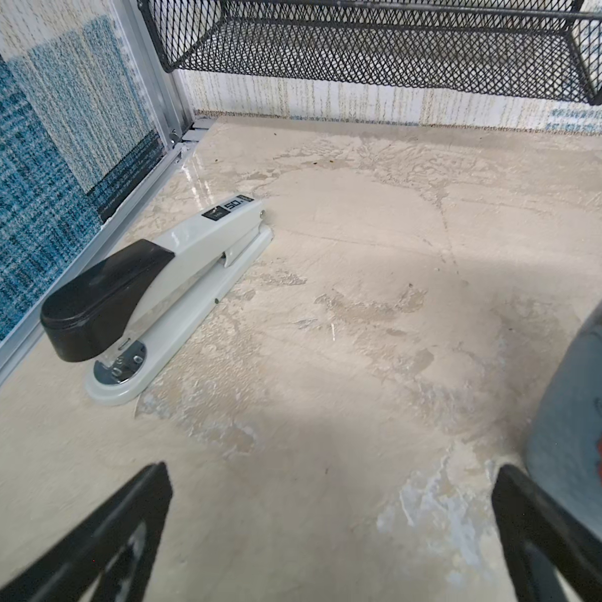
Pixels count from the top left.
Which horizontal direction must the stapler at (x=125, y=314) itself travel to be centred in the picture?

right

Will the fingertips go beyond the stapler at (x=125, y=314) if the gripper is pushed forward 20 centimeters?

Yes

